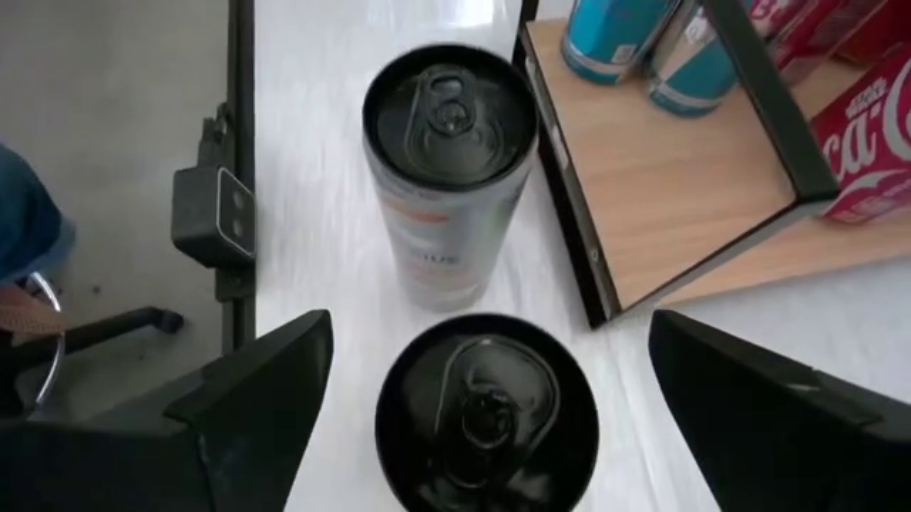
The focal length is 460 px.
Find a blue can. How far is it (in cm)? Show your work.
Location: (615, 27)
Opposite edges: (562, 41), (654, 41)
Span in the image = 654 − 562 = 92 px
Actual span ≈ 5.1 cm
Depth = focal length × actual span / span in the image = 460 × 5.1 / 92 = 25.5 cm
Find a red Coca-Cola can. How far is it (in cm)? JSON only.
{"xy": [861, 127], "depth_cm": 21.4}
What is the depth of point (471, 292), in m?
0.246
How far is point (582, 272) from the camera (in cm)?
28.1
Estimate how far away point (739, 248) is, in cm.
14.1
